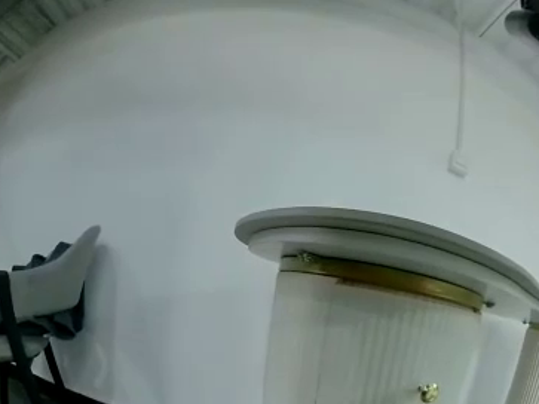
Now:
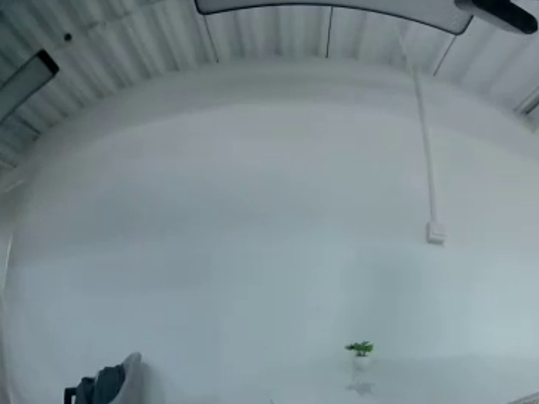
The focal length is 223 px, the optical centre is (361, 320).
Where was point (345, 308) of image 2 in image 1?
hidden
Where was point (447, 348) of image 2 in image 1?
hidden
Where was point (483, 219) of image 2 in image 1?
[507, 170]
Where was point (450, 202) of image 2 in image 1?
[477, 143]
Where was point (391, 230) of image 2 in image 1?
[412, 149]
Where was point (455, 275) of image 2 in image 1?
[471, 214]
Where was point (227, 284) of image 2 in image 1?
[217, 165]
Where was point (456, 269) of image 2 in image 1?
[473, 208]
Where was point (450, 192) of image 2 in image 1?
[478, 134]
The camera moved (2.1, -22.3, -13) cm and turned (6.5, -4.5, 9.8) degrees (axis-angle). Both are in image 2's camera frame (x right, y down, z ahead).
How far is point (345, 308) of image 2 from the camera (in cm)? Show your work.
Same point in image 1: hidden, so can't triangulate
Estimated depth: about 88.6 cm
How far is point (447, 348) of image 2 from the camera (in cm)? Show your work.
Same point in image 1: hidden, so can't triangulate
Estimated depth: about 96.5 cm
